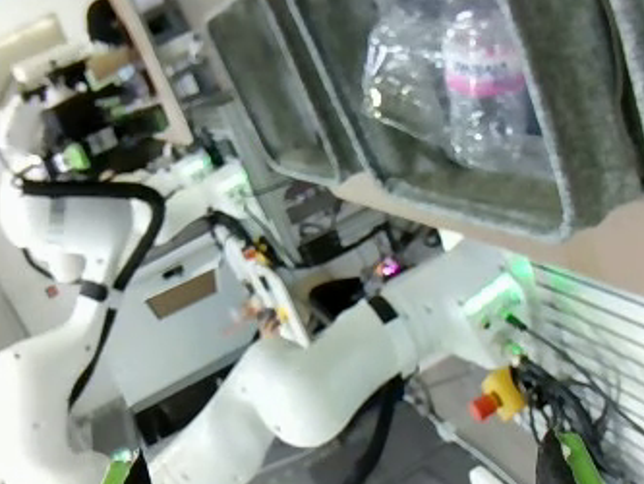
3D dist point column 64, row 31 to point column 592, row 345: 18.2 ft
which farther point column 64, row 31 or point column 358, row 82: point column 64, row 31
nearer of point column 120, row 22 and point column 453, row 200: point column 453, row 200
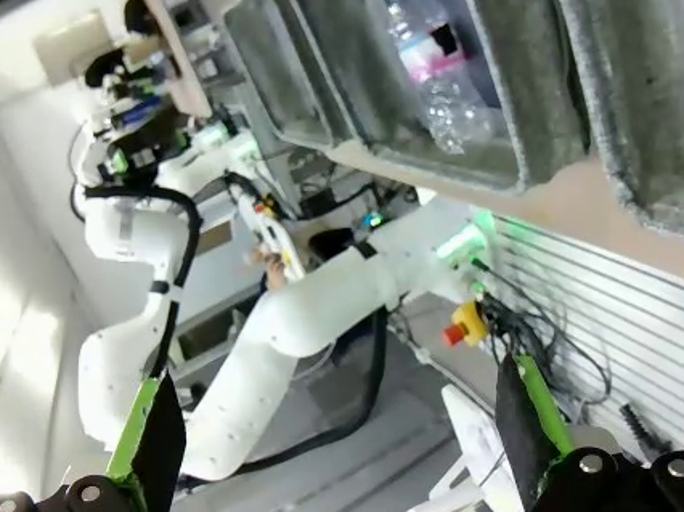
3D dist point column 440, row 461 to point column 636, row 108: 12.5 ft
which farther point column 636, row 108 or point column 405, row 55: point column 405, row 55
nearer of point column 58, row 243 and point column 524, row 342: point column 524, row 342
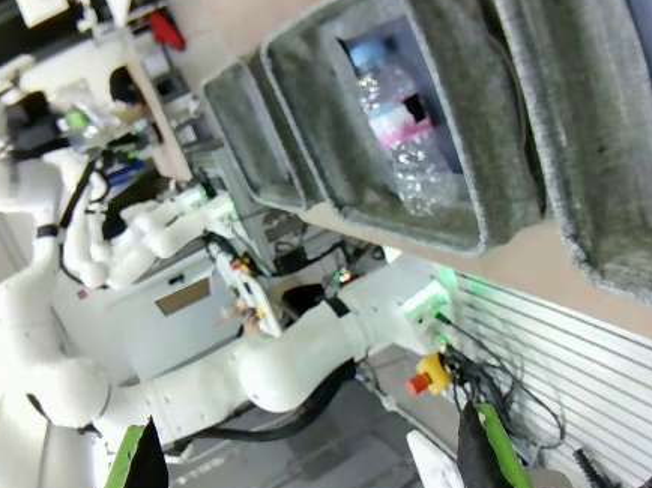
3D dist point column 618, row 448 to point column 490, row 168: 1.8 ft
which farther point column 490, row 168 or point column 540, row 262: point column 540, row 262
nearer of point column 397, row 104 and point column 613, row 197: point column 613, row 197
